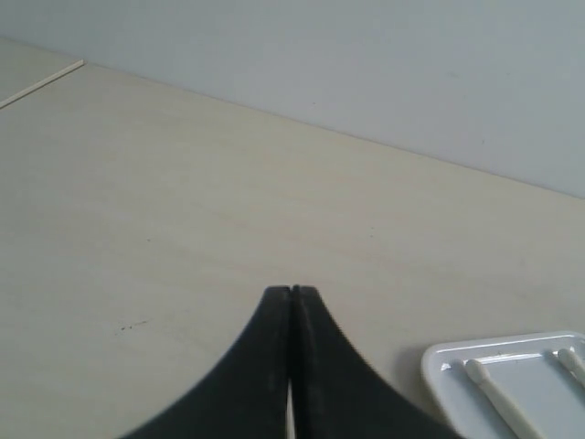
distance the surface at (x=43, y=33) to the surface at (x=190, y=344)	0.576m
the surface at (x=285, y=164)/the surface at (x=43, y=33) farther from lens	The surface at (x=43, y=33)
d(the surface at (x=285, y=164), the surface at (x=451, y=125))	0.250m
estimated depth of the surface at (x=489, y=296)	0.435m
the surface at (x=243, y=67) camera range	0.641m
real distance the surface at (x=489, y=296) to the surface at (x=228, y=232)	0.258m
